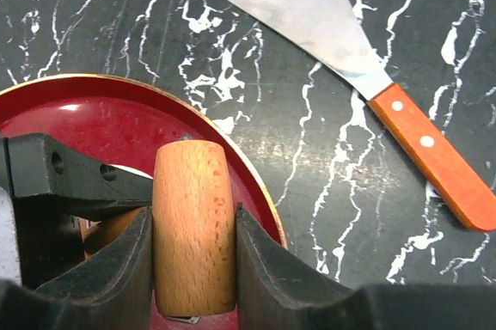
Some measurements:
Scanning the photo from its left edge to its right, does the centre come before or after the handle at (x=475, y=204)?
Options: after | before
before
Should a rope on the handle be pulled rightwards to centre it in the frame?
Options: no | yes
no
